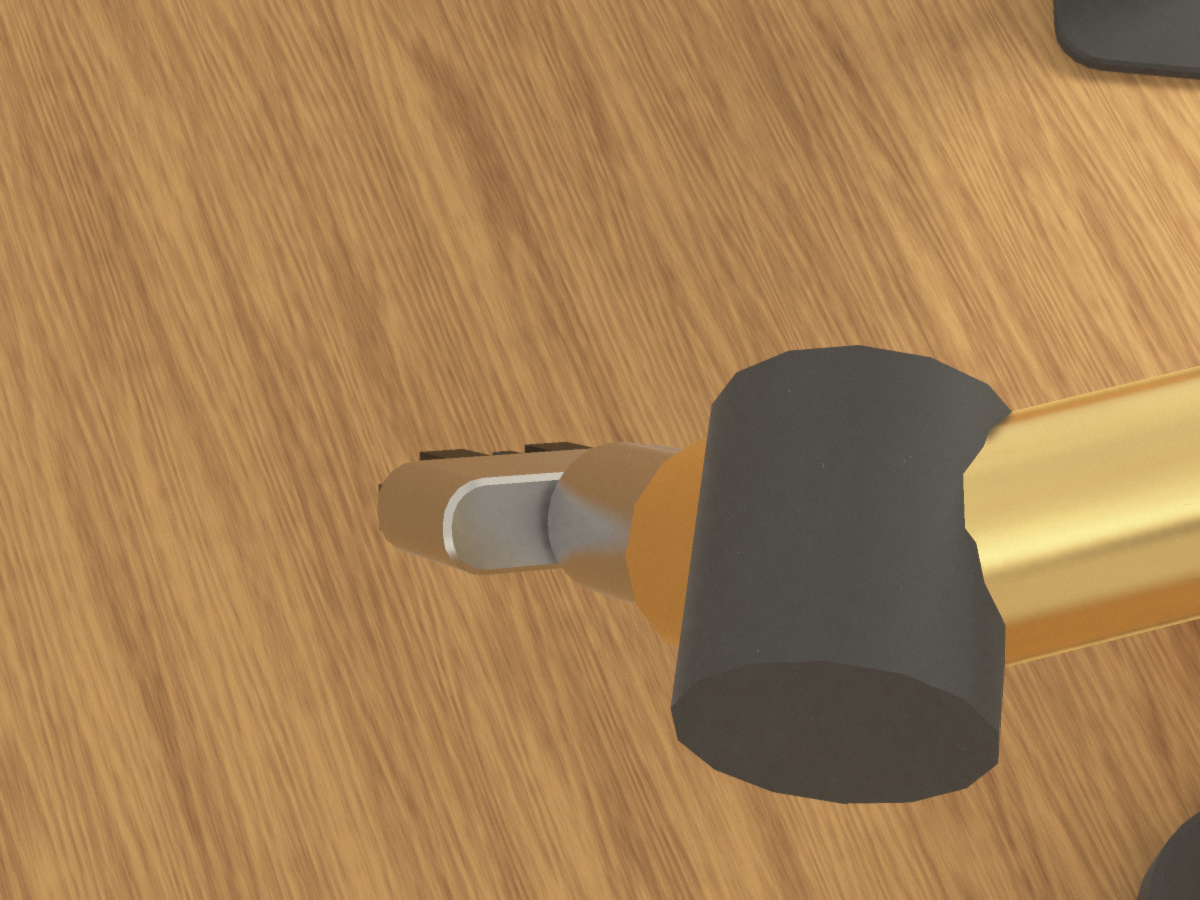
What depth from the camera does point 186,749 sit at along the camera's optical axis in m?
1.27

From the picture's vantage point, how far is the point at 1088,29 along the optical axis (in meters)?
1.52

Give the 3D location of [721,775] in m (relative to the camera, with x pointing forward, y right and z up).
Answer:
(1.289, 0.057, -0.154)

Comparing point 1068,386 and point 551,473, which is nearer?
point 551,473

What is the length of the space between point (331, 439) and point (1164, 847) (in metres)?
0.45

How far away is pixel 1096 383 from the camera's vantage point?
141.8 centimetres

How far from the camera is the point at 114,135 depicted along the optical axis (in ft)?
4.72

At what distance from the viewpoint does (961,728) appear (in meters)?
0.73

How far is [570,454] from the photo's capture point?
0.94 m

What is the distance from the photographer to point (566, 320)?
1408 mm

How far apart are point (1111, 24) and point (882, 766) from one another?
0.86 m

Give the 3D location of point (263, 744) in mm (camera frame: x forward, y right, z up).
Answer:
(1276, -157, -138)

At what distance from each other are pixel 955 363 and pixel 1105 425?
2.189ft

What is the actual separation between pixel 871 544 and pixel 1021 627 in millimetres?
54

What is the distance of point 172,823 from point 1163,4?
0.72 metres

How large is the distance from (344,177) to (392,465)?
0.576 feet

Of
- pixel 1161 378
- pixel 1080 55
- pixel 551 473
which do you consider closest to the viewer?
pixel 1161 378

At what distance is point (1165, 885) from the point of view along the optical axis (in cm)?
124.4

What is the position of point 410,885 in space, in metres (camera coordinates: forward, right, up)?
(1.249, -0.087, -0.199)

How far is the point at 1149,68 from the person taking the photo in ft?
4.97

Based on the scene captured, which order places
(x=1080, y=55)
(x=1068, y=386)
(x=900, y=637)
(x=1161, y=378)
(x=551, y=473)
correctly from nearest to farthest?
1. (x=900, y=637)
2. (x=1161, y=378)
3. (x=551, y=473)
4. (x=1068, y=386)
5. (x=1080, y=55)

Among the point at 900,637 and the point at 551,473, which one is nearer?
the point at 900,637
